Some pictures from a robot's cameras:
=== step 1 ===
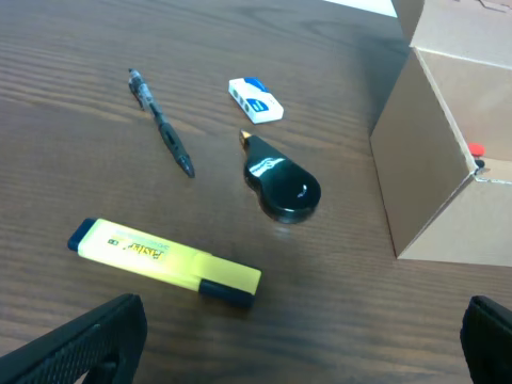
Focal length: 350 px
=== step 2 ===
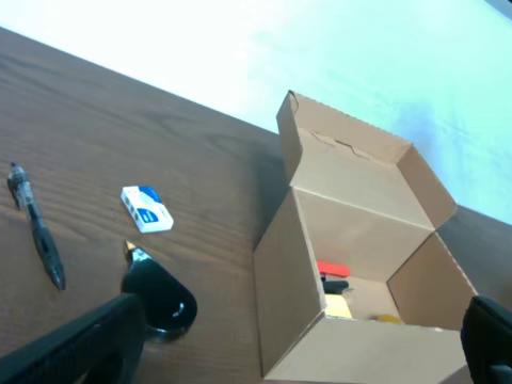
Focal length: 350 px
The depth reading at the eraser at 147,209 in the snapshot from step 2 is 0.33m.
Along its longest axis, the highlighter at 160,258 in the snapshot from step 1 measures 0.11m.
